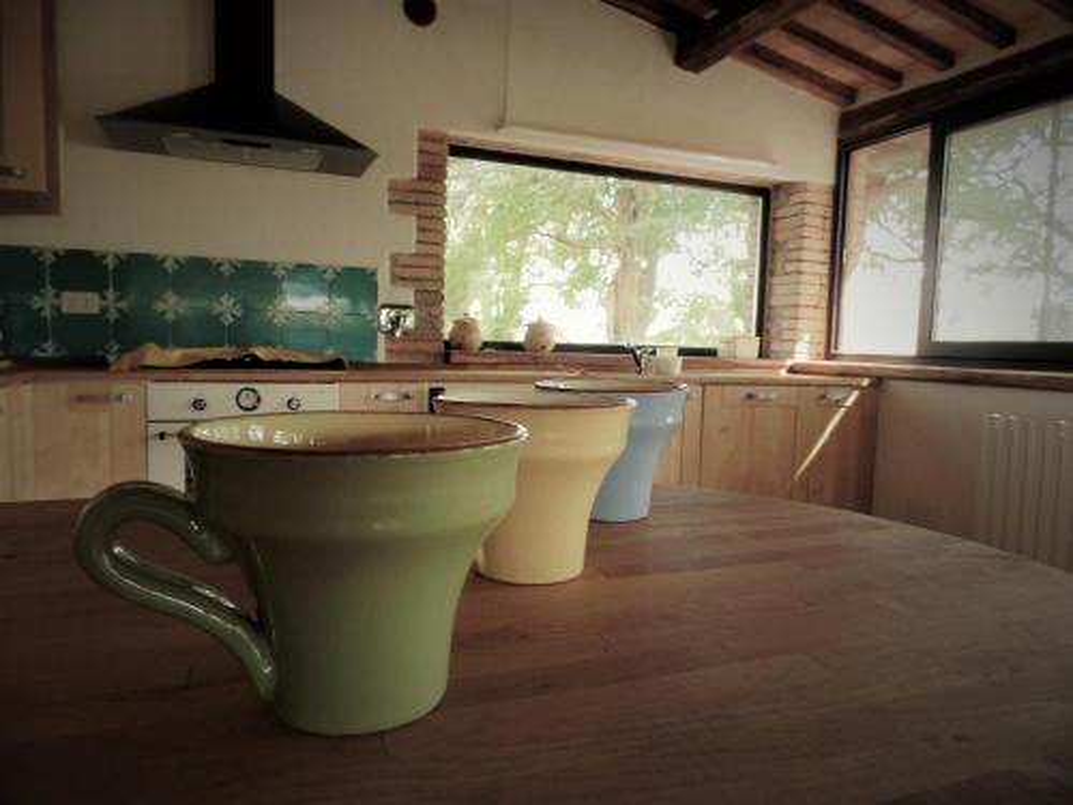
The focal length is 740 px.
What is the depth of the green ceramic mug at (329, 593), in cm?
32.0
